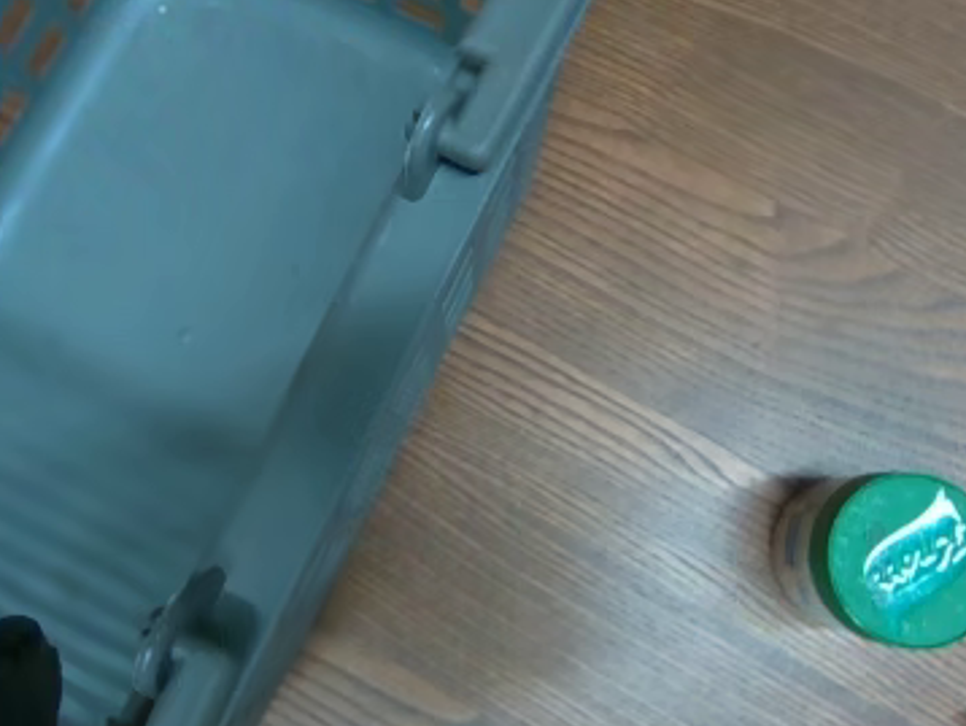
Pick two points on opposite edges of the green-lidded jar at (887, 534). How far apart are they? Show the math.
True span ≈ 6.2 cm
Edge pixels: (887, 473), (887, 643)
Span in pixels = 643 - 473 = 170 px
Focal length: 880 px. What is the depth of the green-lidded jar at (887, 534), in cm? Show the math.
Distance = focal length × true span / span in pixels = 880 × 6.2 / 170 = 32.1 cm
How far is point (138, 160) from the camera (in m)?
0.44
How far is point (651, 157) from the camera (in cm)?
44.6
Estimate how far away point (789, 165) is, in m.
0.44
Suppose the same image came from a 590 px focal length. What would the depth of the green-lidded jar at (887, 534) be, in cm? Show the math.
Distance = focal length × true span / span in pixels = 590 × 6.2 / 170 = 21.5 cm
